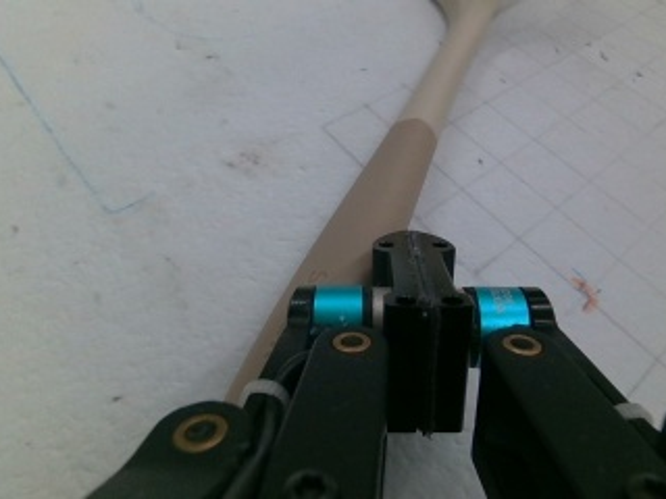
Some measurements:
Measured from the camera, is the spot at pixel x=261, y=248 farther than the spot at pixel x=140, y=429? yes
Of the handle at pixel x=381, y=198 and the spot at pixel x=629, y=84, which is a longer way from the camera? the spot at pixel x=629, y=84
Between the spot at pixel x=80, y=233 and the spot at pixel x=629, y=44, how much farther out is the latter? 6.6 centimeters
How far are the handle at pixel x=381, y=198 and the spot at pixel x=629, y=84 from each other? 13.6 centimeters
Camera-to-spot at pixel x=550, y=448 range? 4.8 centimeters
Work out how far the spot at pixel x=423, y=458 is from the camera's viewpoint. 9.8 centimeters
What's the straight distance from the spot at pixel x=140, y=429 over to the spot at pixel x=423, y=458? 6.2 centimeters
